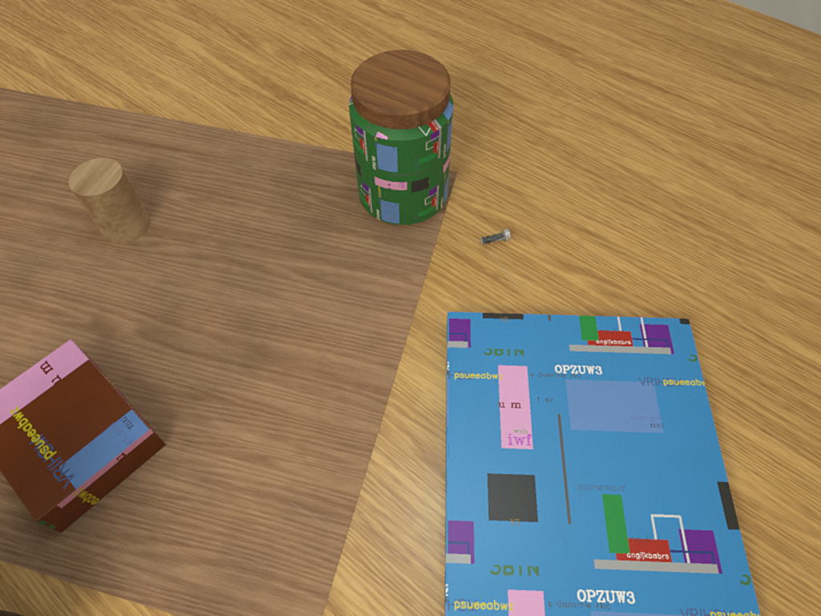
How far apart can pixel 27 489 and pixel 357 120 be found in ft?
0.96

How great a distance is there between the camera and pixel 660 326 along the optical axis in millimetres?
402

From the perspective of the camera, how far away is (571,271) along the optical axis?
446 millimetres

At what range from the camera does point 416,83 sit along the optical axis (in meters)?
0.39

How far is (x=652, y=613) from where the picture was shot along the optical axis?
311mm

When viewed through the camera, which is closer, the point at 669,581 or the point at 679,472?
the point at 669,581

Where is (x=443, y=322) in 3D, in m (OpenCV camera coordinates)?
(0.023, 0.010, 0.424)

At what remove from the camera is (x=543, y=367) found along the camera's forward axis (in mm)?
387

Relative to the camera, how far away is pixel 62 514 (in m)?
0.34

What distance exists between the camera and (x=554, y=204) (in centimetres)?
48.1

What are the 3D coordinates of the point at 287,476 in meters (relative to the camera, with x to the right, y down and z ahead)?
(-0.075, 0.102, 0.365)

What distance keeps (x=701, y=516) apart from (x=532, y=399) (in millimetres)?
112

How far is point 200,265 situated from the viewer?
45.0 centimetres

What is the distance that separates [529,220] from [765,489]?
240 mm

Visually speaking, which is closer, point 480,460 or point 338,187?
point 480,460

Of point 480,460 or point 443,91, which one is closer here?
point 480,460

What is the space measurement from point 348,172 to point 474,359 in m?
0.20
